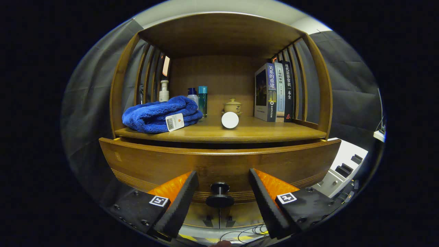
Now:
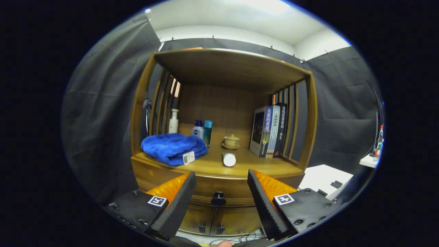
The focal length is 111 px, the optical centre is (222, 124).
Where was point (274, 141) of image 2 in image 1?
[283, 101]
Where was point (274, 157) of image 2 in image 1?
[286, 122]
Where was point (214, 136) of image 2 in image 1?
[211, 104]
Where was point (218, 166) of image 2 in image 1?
[216, 130]
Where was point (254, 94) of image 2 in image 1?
[251, 59]
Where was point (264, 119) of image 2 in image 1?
[266, 76]
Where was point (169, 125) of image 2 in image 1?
[158, 98]
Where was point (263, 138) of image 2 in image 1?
[269, 97]
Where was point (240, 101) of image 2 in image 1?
[237, 66]
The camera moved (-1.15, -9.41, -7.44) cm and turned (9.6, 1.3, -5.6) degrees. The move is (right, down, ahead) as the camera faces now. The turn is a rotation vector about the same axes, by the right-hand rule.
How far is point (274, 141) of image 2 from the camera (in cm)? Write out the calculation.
Same point in image 1: (283, 101)
Lens distortion: too large to triangulate
Depth: about 42.9 cm
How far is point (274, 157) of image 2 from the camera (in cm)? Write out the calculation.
Same point in image 1: (286, 122)
Lens distortion: too large to triangulate
Depth: about 42.9 cm
